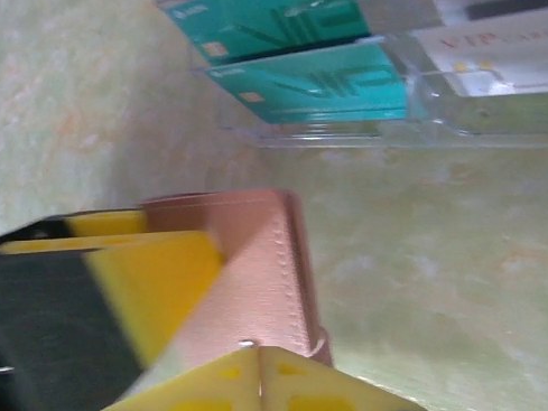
Tell me the distance from the viewpoint to the point at [262, 27].
=> 6.9 inches
Which has the larger distance to the camera, the point at [39, 293] or the point at [364, 105]?
=> the point at [364, 105]
please estimate depth for the point at [512, 26]
=> 4.9 inches
